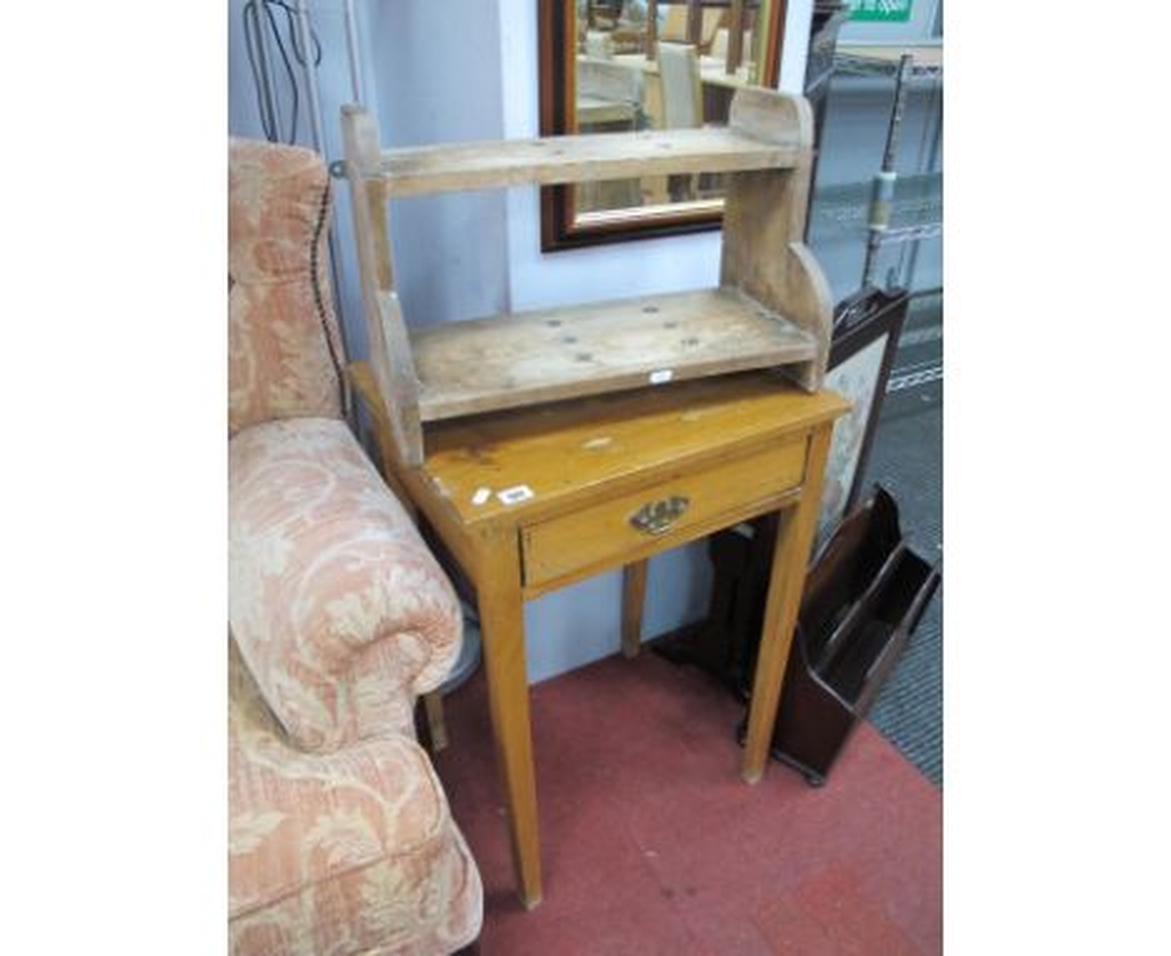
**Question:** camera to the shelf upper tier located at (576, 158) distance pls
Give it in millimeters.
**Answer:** Around 1378 millimeters.

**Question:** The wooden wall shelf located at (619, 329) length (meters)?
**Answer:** Around 0.621 meters.

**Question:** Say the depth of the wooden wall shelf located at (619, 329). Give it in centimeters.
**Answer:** Around 158.8 centimeters.

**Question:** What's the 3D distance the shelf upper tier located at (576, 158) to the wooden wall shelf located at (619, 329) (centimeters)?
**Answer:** Around 29.0 centimeters.

